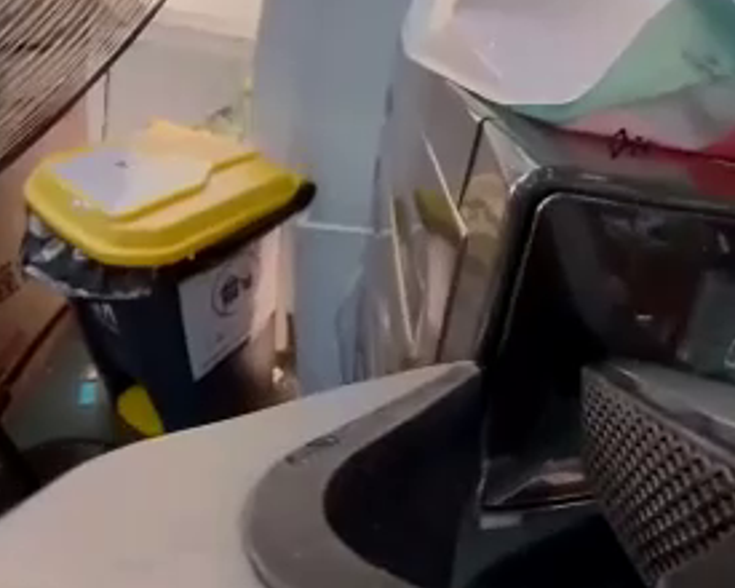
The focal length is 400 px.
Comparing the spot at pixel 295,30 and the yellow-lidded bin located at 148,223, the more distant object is the spot at pixel 295,30.
